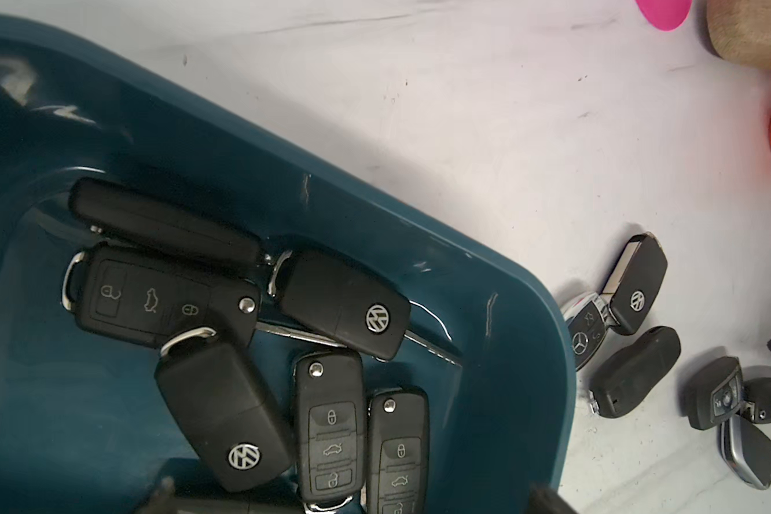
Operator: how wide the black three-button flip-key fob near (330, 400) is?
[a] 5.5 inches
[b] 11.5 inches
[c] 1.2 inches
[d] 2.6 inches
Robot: [c]
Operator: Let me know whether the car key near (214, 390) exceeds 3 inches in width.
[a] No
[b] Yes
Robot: [a]
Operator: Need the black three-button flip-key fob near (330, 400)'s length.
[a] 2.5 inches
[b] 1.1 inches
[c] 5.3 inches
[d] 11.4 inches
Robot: [a]
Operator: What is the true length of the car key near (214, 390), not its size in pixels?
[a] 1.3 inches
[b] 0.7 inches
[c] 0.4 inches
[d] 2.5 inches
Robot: [d]
